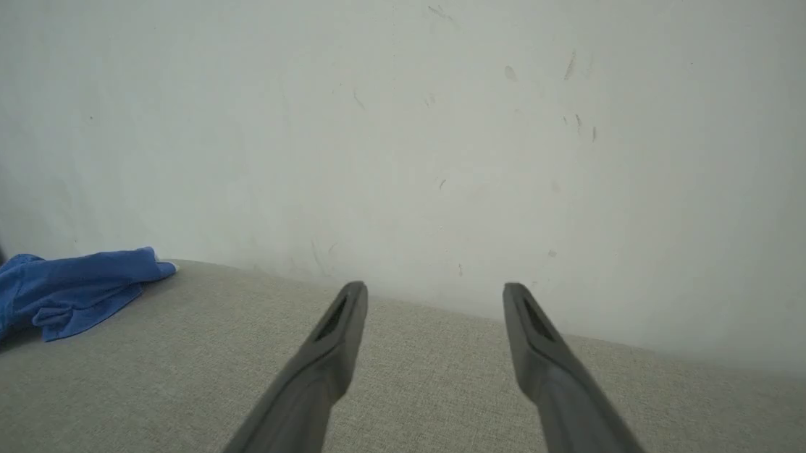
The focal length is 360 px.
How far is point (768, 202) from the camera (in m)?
0.351
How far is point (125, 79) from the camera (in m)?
0.605
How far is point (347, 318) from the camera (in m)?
0.091
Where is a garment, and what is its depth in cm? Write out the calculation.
Position in the image: (54, 291)
Opposite edges: (62, 259), (79, 333)
Span in the image = √((79 - 62)² + (333 - 259)²) = 76 px
Physical span ≈ 8.1 cm
Distance = focal length · physical span / span in the image = 360 · 8.1 / 76 = 38.4 cm
